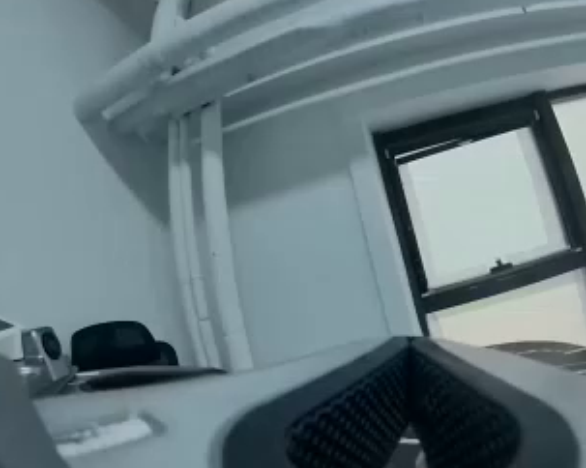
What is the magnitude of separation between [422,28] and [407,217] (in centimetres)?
88.6

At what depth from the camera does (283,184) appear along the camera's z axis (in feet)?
4.336

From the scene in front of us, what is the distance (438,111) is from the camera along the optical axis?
1.202m

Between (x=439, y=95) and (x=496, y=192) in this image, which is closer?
(x=439, y=95)

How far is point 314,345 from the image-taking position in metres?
1.233

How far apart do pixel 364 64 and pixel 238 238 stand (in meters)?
0.978

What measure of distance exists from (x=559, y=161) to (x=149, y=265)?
2.057m

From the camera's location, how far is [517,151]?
1130mm

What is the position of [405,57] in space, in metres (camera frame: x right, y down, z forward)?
(0.454, -0.801, 1.097)

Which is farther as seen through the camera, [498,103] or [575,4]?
[498,103]

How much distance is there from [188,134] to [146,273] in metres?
0.664

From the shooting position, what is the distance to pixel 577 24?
69.8 centimetres

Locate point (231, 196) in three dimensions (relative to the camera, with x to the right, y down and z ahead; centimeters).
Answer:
(-29.3, -17.2, 144.0)

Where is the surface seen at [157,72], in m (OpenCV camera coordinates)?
(-0.541, -0.563, 1.034)

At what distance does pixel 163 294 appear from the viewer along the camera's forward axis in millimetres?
1502

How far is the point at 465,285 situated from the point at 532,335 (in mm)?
466

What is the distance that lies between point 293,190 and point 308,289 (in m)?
0.423

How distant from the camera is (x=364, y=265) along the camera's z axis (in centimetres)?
114.5

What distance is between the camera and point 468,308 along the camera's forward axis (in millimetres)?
1250

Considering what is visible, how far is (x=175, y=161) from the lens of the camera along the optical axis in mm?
1312
